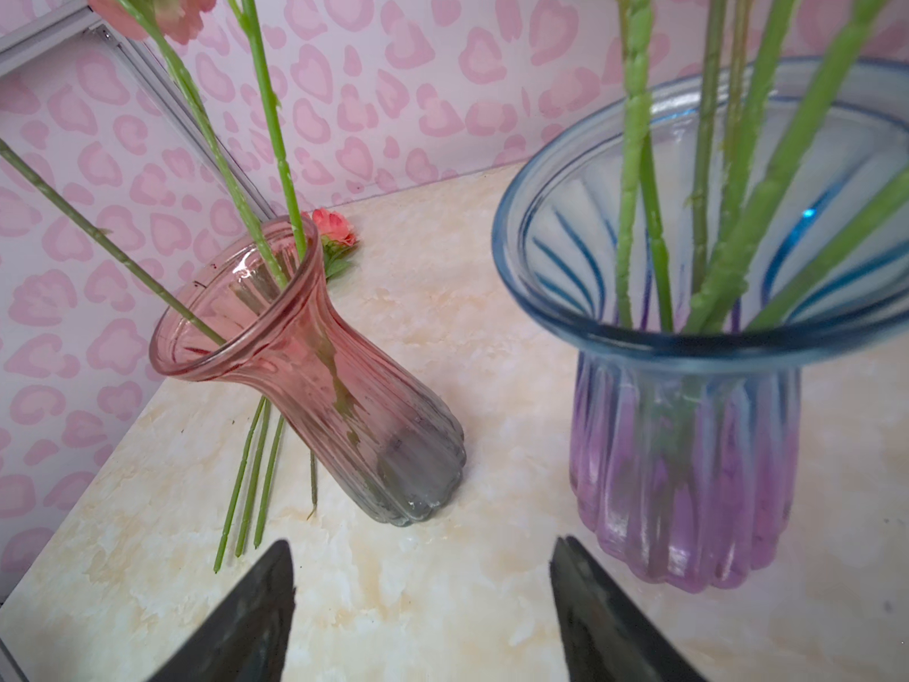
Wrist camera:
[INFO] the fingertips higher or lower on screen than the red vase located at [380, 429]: lower
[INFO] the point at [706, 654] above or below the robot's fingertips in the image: below
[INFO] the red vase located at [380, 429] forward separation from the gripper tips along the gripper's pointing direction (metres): 0.130
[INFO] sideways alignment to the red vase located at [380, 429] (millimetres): left: 23
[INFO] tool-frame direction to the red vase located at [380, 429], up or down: down
